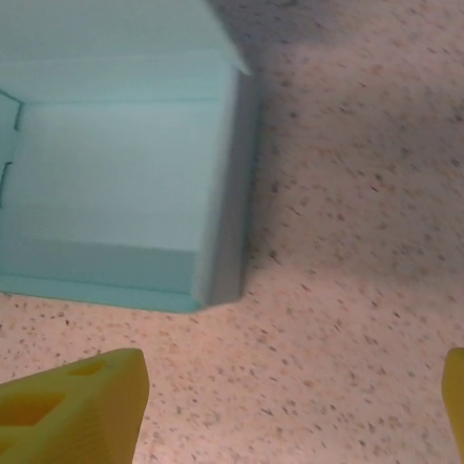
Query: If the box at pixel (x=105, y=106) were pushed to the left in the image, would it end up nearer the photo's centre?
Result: no
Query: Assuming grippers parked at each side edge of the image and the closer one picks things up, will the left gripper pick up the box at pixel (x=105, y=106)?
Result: yes
